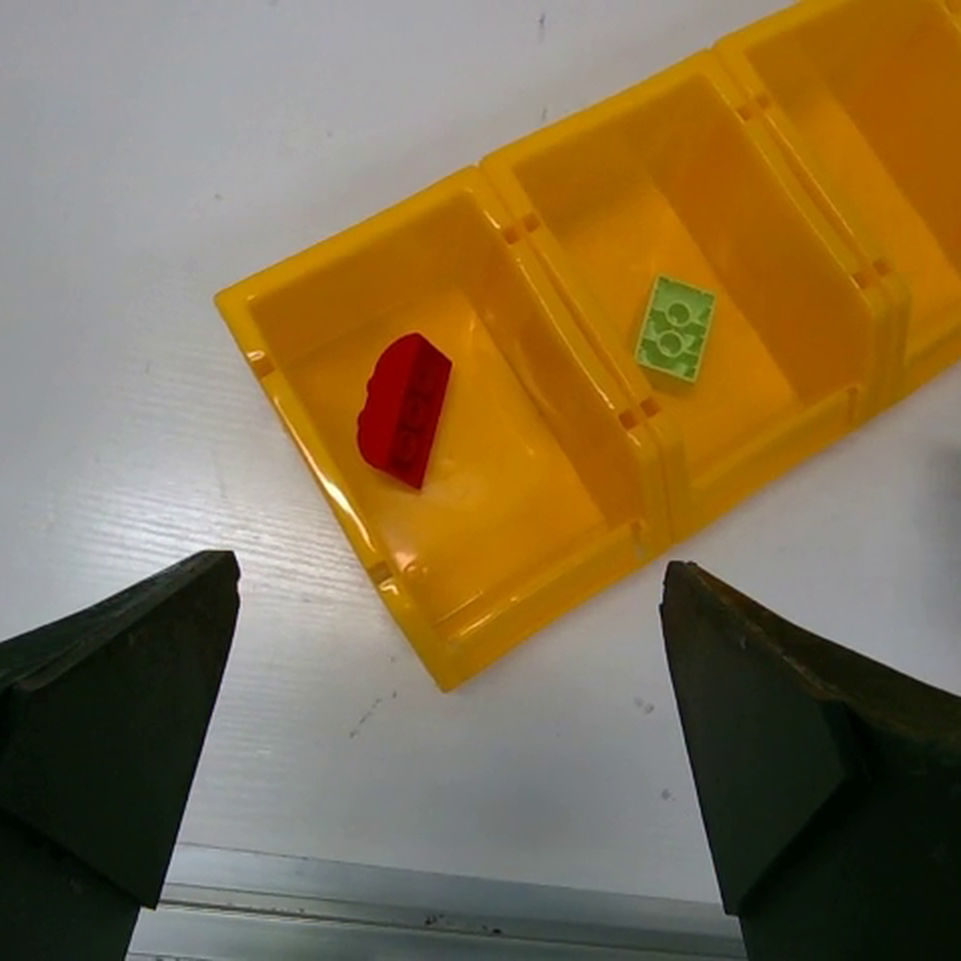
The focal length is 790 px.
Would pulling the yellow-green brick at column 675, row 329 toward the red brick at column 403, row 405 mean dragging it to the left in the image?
yes

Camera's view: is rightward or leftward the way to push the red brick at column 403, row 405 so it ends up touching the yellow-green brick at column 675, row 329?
rightward

